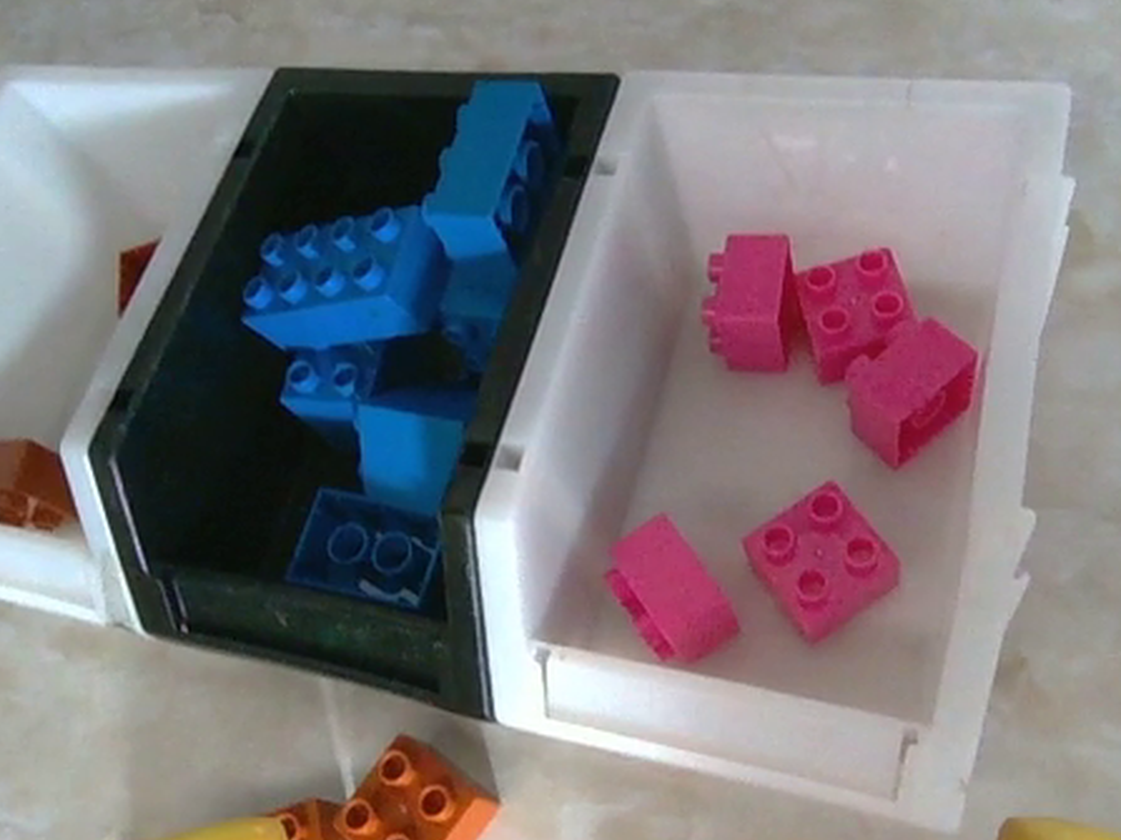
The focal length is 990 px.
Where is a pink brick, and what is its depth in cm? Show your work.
Position in the image: (914, 387)
Opposite edges: (855, 434), (964, 341)
Size in the image = sqrt((964 - 855)^2 + (434 - 341)^2) = 143 px
Physical size: about 4.0 cm
Distance = focal length * physical size / size in the image = 990 * 4.0 / 143 = 27.7 cm
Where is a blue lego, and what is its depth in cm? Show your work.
Position in the image: (354, 279)
Opposite edges: (332, 224), (355, 342)
Size in the image = sqrt((355 - 332)^2 + (342 - 224)^2) = 120 px
Physical size: about 3.5 cm
Distance = focal length * physical size / size in the image = 990 * 3.5 / 120 = 28.9 cm
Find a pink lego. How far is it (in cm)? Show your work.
Position in the image: (678, 610)
Opposite edges: (629, 535), (706, 650)
Size in the image = sqrt((706 - 629)^2 + (650 - 535)^2) = 138 px
Physical size: about 3.9 cm
Distance = focal length * physical size / size in the image = 990 * 3.9 / 138 = 28.0 cm
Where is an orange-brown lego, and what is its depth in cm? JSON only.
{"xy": [417, 813], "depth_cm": 27.2}
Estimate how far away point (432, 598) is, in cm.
29.3
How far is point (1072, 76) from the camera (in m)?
0.34
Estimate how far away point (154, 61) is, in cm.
46.5
